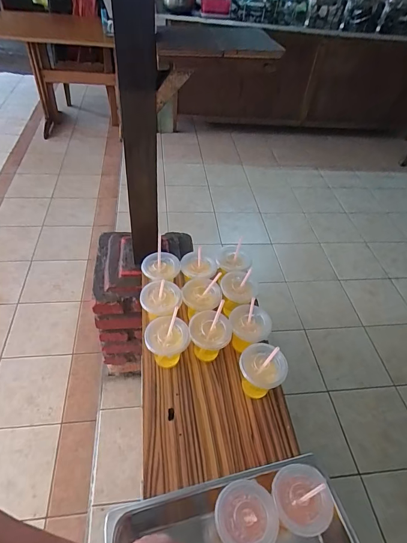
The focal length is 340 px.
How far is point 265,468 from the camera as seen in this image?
57.3cm

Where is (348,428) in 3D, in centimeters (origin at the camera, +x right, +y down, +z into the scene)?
(54.1, 58.6, 127.3)

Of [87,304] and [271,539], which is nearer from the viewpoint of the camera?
[271,539]

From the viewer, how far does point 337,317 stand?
159.6 cm

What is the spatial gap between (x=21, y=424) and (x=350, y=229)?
6.418 feet

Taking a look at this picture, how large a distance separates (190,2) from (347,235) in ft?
6.23

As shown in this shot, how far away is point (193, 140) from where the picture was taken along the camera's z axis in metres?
2.60

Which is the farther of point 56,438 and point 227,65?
point 56,438

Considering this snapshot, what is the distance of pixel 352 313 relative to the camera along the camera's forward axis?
5.322 feet

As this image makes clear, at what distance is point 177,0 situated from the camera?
89.23 inches

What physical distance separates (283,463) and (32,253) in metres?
1.75

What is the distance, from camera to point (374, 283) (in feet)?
5.94

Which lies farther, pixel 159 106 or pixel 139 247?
pixel 139 247

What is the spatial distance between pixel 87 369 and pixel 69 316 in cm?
30.3

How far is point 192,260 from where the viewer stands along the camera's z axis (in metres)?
0.84

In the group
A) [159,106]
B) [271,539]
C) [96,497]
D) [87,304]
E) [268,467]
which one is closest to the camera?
[271,539]

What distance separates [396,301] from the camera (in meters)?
1.71

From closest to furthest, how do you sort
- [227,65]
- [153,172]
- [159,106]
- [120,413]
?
1. [227,65]
2. [159,106]
3. [153,172]
4. [120,413]

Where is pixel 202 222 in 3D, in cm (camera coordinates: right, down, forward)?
(-0.5, -29.6, 206.1)

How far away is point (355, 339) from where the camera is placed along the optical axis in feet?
4.99

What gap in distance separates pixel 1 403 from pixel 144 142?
1.14 m

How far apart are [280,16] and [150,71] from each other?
7.332ft

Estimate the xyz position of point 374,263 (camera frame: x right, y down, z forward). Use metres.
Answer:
(0.963, -0.046, 1.916)
